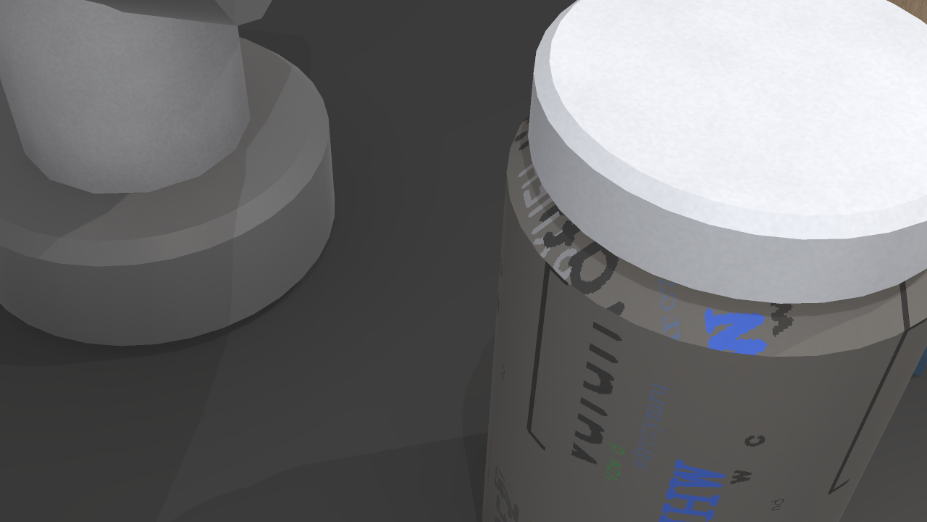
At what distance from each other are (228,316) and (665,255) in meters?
0.154

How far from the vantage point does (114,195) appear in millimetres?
253

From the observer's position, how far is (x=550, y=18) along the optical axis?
1.234ft

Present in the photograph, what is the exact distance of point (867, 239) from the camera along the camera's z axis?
0.422 ft

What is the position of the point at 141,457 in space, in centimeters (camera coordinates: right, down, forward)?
(-7.2, 4.4, 24.4)

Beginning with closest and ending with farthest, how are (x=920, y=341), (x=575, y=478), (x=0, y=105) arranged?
1. (x=920, y=341)
2. (x=575, y=478)
3. (x=0, y=105)

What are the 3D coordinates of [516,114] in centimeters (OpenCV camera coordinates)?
(1.6, -4.5, 33.7)

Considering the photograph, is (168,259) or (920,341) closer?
(920,341)

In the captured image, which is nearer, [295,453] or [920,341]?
[920,341]

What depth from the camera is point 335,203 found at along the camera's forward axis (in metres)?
0.306

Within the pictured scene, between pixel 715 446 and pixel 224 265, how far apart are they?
138 millimetres

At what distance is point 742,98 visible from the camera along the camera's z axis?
0.143m

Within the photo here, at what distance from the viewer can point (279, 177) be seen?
0.851 feet

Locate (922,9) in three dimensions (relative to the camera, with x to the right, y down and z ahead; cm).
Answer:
(79.3, -43.3, 188.2)

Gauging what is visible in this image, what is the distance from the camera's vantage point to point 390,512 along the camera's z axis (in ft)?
0.773

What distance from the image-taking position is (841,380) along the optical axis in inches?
5.67

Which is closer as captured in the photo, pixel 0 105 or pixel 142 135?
pixel 142 135

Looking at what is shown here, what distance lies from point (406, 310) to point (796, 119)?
0.152 metres

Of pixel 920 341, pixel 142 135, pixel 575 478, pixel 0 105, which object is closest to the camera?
pixel 920 341

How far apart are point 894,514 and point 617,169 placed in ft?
0.477

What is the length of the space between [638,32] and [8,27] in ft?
0.462

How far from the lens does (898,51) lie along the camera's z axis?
0.152 meters

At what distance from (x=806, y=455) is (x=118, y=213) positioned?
163 millimetres
